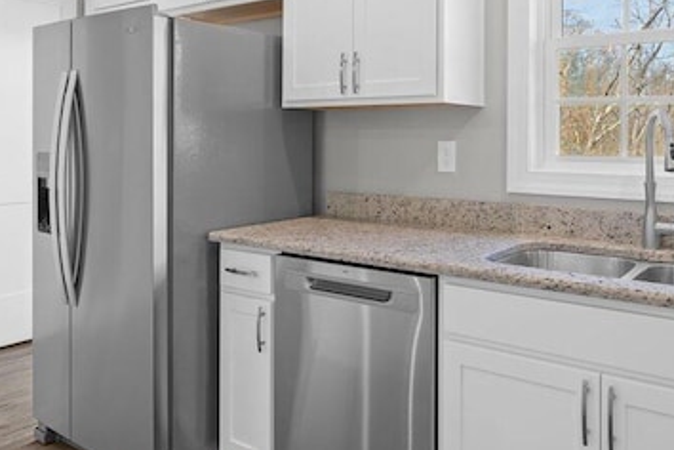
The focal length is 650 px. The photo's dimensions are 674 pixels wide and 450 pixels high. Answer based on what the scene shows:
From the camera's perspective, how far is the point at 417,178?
8.90 feet

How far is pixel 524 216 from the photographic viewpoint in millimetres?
2386

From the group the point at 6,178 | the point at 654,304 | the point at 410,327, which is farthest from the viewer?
the point at 6,178

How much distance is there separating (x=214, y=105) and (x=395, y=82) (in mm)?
686

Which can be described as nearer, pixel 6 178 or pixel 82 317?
pixel 82 317

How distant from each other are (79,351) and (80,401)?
0.19 m

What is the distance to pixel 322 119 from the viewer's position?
3009 mm

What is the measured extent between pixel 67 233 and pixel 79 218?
0.08 meters

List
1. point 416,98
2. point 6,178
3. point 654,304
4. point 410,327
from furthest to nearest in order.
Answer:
point 6,178
point 416,98
point 410,327
point 654,304

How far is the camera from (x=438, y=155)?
2.63 metres

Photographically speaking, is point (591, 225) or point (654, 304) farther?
point (591, 225)

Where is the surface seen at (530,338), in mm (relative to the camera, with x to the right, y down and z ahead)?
(509, 295, 1686)

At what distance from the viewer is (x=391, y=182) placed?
280 centimetres

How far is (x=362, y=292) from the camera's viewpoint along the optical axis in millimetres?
2042

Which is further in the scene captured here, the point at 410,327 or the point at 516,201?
the point at 516,201

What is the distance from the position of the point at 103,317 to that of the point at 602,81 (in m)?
2.05

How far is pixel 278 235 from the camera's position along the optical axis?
238 cm

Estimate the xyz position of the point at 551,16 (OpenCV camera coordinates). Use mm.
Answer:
(812, -788, 2305)

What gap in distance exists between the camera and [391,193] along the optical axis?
2801 millimetres

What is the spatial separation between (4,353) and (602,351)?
3.66 metres

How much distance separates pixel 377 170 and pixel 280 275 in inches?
31.1

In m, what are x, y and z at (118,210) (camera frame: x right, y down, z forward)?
(-0.77, -0.06, 2.46)

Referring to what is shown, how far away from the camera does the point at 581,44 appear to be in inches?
88.2
